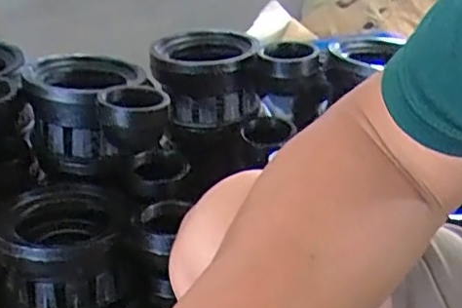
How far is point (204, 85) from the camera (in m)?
0.747
